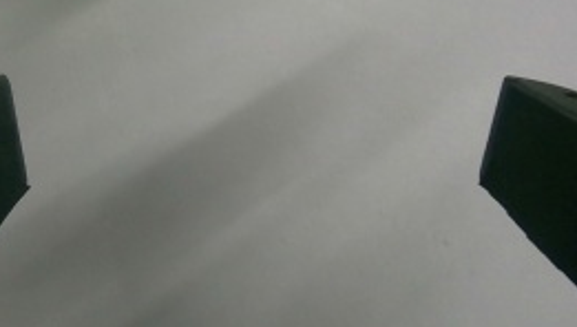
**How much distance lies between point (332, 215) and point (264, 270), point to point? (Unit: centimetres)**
Close to 2.6 centimetres.

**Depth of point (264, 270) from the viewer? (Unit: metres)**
I'd say 0.142 metres.

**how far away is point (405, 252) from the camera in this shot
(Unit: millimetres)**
About 155 millimetres from the camera.

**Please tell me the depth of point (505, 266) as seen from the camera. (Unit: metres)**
Depth: 0.166 metres.

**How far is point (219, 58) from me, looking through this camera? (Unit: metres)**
About 0.137 metres from the camera.

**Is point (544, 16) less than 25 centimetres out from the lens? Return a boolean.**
True

